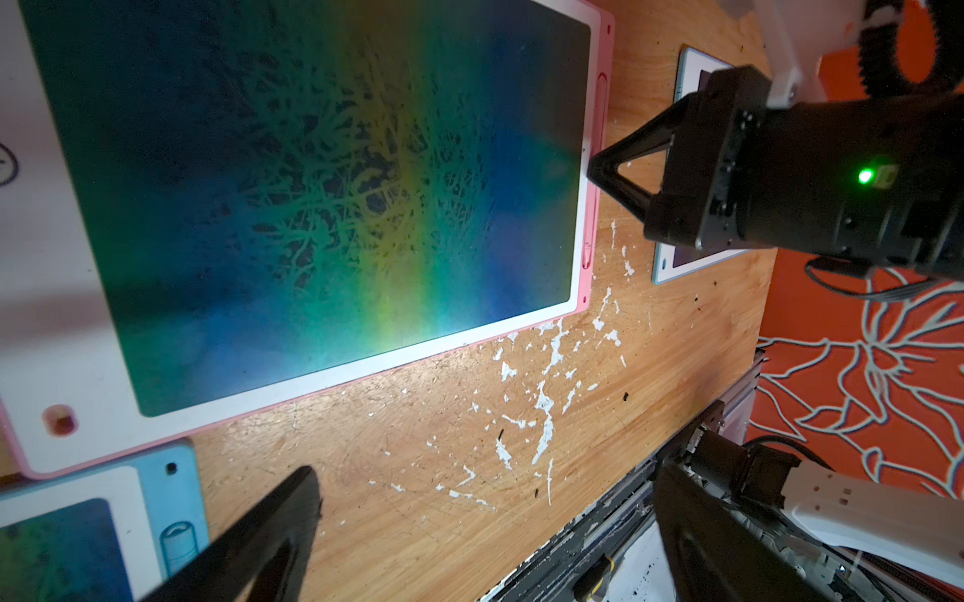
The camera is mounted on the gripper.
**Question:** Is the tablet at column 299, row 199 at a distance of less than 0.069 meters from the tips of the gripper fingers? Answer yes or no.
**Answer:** no

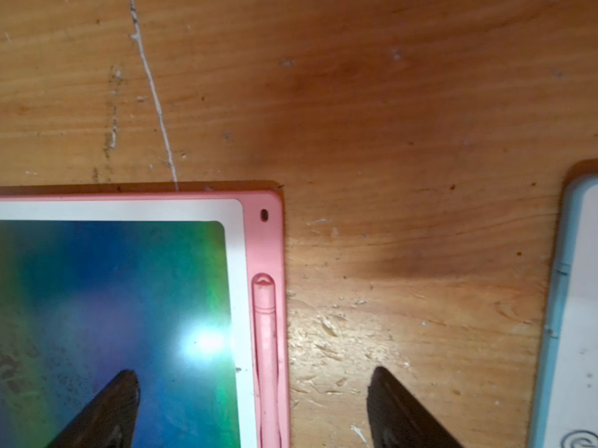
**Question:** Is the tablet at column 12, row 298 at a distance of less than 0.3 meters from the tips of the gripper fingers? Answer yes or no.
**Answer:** yes

